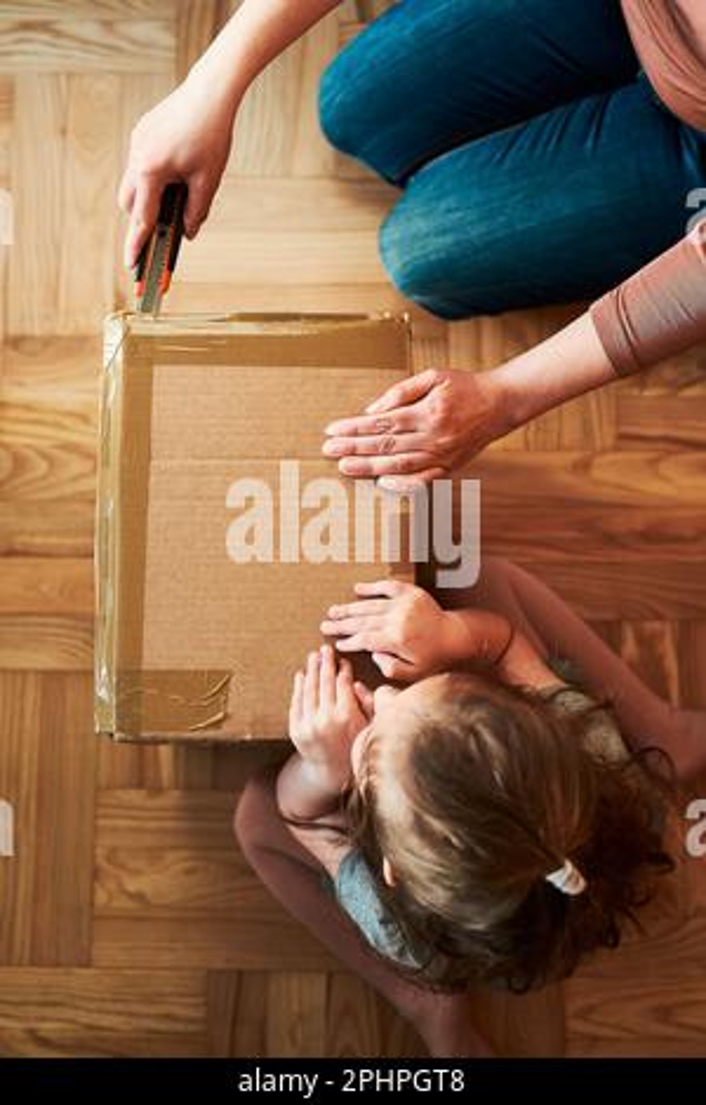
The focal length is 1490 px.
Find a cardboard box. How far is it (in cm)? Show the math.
Location: (229, 513)
Endpoints: (172, 739), (276, 320)
Apparent size = √((276 - 172)² + (739 - 320)²) = 432 px
True size ≈ 43.0 cm
Distance = focal length · true size / apparent size = 1490 · 43.0 / 432 = 148.3 cm
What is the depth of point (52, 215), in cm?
199.8
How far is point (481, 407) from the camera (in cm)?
161.5
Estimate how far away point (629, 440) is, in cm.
196.9
